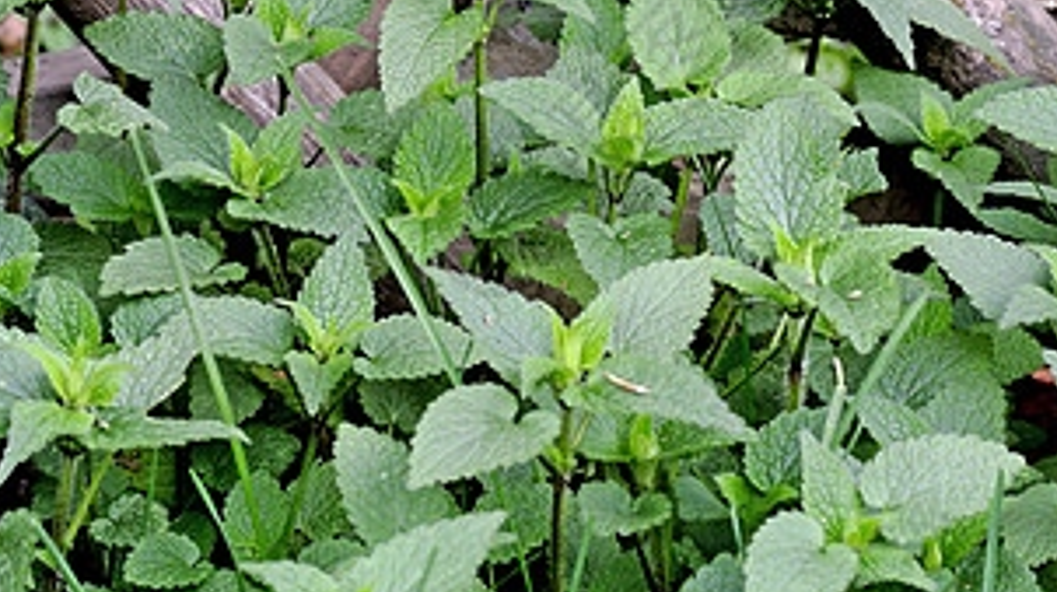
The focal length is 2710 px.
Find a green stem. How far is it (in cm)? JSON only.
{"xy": [201, 341], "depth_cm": 128.8}
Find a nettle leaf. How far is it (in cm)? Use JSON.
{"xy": [908, 8], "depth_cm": 158.9}
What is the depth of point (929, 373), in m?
1.414
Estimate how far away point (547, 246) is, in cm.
148.1
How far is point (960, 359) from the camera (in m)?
1.416
